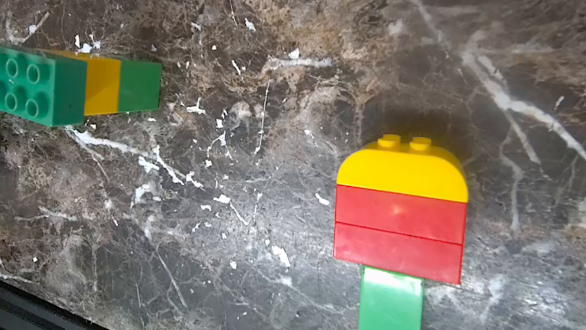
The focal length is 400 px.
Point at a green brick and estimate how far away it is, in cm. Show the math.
Location: (388, 292)
Edges: (360, 307), (422, 312)
Apparent span = sqrt((422 - 360)^2 + (312 - 307)^2) = 62 px
Physical span: about 3.1 cm
Distance = focal length * physical span / apparent span = 400 * 3.1 / 62 = 20.0 cm
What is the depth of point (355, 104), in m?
0.233
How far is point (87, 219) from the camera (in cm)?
33.3
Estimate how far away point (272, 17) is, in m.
0.249
